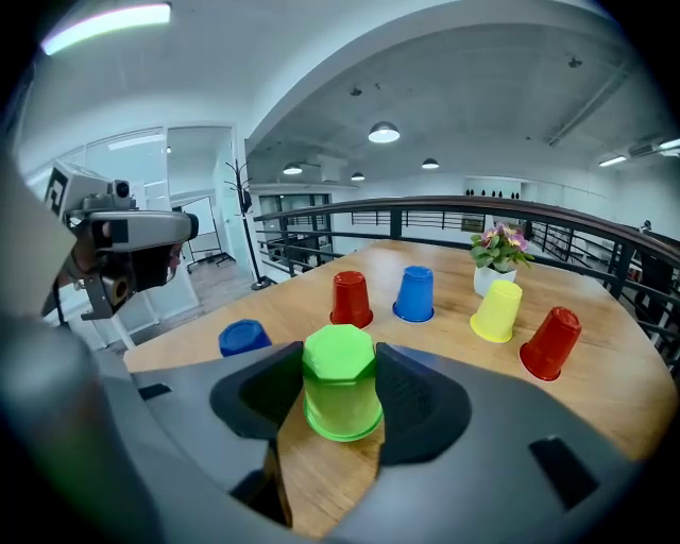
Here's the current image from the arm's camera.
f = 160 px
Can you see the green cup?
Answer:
yes
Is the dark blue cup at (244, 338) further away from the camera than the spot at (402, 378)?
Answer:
yes
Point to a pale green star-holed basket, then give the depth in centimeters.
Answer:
This image doesn't seem to have a pale green star-holed basket in it.
